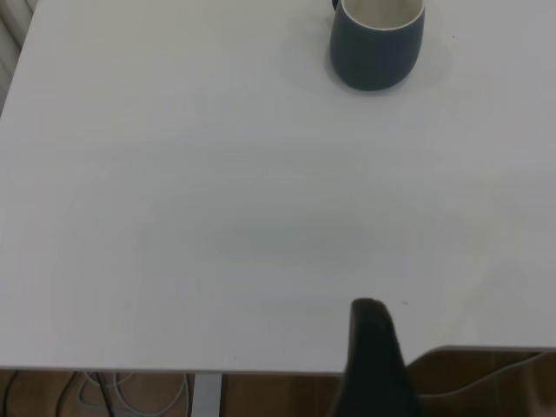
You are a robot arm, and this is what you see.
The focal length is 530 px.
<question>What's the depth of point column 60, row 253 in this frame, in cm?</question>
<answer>47.5 cm.</answer>
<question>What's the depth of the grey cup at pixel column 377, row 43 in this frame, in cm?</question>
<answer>48.5 cm.</answer>
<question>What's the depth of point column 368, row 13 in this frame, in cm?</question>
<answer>53.6 cm.</answer>
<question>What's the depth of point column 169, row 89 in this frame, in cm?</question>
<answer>54.7 cm.</answer>
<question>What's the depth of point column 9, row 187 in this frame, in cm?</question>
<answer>50.5 cm.</answer>
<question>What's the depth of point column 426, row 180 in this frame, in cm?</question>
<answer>49.3 cm.</answer>
